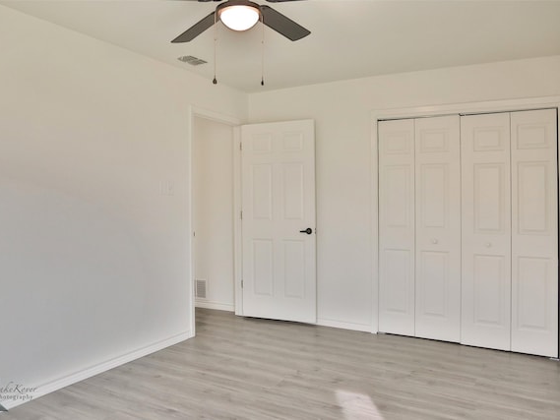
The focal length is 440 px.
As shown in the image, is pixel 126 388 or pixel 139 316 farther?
pixel 139 316

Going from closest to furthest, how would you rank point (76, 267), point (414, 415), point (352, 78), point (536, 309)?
point (414, 415)
point (76, 267)
point (536, 309)
point (352, 78)

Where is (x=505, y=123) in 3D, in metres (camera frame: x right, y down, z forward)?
(1.89, -0.73, 3.67)

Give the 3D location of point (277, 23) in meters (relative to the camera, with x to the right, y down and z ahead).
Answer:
(-0.02, -1.00, 2.33)

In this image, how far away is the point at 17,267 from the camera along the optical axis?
2.68m

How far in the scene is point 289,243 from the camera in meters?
4.50

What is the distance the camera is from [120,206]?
11.0 ft

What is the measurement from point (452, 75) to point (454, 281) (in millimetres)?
1830

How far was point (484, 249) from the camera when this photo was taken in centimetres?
376

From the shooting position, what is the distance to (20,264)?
2.69 metres

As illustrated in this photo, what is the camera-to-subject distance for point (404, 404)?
8.82 feet

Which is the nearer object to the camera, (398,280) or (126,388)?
(126,388)

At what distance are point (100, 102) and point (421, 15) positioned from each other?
7.58 ft

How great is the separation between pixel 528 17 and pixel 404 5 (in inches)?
33.9

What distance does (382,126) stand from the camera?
4.16 metres

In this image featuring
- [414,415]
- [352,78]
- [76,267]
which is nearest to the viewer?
[414,415]

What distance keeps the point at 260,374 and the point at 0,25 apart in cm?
282

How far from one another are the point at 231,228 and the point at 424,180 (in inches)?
84.9

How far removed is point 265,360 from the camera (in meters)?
3.44

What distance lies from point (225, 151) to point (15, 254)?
2.68 meters

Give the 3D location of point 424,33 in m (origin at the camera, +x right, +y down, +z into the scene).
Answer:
(1.02, -1.25, 3.09)

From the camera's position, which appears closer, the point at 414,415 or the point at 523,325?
the point at 414,415

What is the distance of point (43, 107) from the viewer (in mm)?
2839
